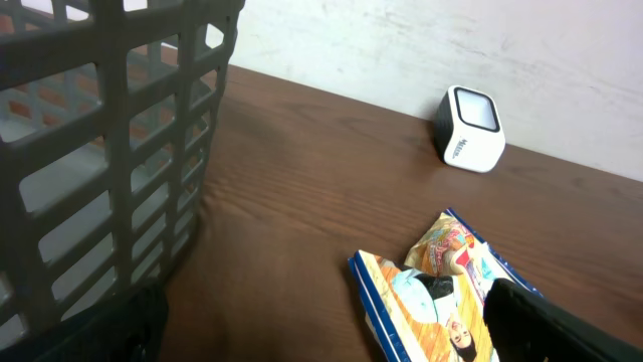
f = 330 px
Is the large grey basket located at [113, 157] to your left, gripper-wise? (yes/no)
Yes.
How much farther forward along the tool axis is the large grey basket located at [113, 157] than the fingertips? Round it.
Roughly 4 cm.
In the gripper's own coordinates, how far up or down is the large grey basket located at [113, 157] from its approach axis? Round it.
Up: 3 cm.
